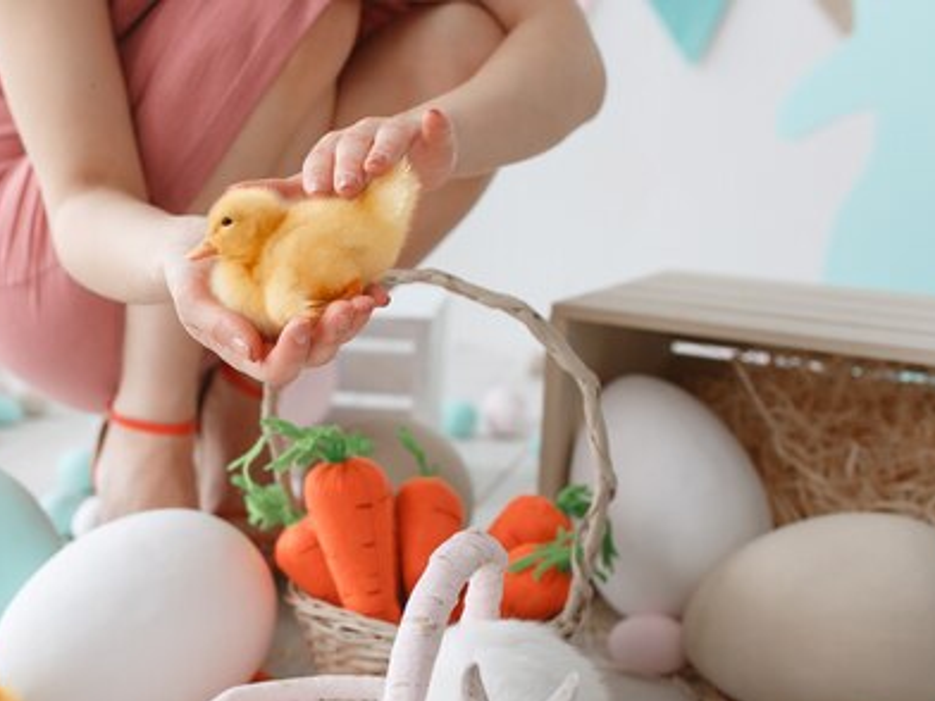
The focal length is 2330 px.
Say the depth of the fabric carrot @ 347,513.
approx. 1.52 metres
Say the depth of the spot at pixel 871,618.
approx. 1.49 metres
Say the depth of the spot at pixel 256,265.
approx. 1.26 metres
Say the depth of the painted egg @ 845,623.
approx. 1.50 metres
Say the depth of the spot at pixel 611,227.
approx. 2.57 metres
Say the depth of the spot at pixel 39,621.
approx. 1.46 metres
What's the distance between the fabric carrot @ 347,513 and the painted egg @ 845,623?
approx. 0.33 metres
Find the real distance, not the image one, between the spot at pixel 871,618 and the spot at pixel 611,227.
approx. 1.14 metres
